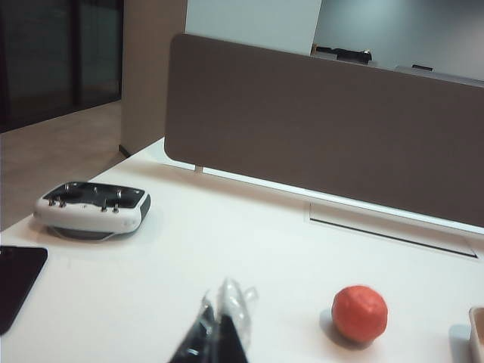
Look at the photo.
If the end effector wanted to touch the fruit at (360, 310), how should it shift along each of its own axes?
right 152 millimetres, then down 284 millimetres, then forward 249 millimetres
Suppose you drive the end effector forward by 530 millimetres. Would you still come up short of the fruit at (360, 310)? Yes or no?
no
